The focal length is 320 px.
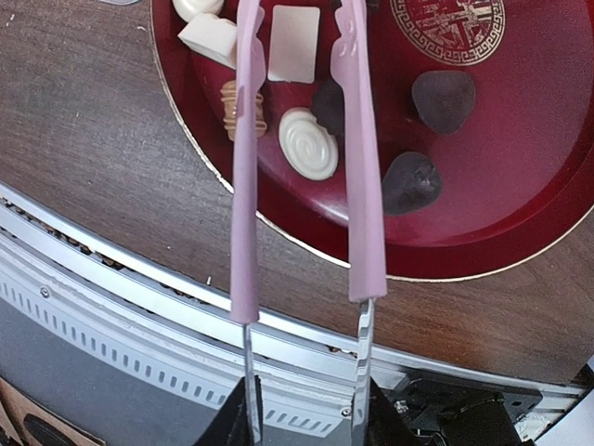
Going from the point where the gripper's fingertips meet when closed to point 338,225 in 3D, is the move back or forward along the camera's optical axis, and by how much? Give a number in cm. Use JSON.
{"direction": "forward", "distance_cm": 8.0}

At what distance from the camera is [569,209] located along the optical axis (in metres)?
0.153

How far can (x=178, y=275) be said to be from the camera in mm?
194

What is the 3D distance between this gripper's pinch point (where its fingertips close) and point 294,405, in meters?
0.176

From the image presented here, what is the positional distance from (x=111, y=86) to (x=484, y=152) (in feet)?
0.723

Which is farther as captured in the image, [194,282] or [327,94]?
[194,282]

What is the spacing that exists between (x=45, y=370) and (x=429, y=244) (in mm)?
396

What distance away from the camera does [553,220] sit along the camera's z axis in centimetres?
15.8

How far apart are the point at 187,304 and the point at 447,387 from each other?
22.3 cm

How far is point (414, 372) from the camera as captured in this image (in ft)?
0.738

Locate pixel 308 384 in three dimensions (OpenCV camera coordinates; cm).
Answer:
(0.6, 13.0, 22.8)

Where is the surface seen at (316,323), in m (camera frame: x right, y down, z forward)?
(0.010, 0.070, 0.206)

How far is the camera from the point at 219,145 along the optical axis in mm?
147

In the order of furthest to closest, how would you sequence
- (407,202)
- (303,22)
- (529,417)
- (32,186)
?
(529,417), (32,186), (407,202), (303,22)

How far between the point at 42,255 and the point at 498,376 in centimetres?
41.5

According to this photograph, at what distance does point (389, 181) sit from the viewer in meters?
0.146

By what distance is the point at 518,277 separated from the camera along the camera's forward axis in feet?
0.631

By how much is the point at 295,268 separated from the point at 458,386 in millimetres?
185

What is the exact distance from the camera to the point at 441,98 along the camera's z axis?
0.129 meters

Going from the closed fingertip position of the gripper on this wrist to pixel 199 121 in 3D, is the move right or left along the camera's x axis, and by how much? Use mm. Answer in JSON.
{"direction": "left", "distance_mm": 50}

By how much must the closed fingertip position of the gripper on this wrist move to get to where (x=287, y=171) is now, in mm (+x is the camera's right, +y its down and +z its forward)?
(-9, -80, 72)

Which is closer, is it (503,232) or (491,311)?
(503,232)

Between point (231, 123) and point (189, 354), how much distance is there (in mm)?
174

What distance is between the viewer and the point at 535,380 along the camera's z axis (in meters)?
0.241

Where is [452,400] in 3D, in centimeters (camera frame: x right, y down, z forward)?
(13.6, 16.2, 23.0)

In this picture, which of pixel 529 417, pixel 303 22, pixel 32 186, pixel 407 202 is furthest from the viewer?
pixel 529 417

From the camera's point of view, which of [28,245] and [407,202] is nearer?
[407,202]
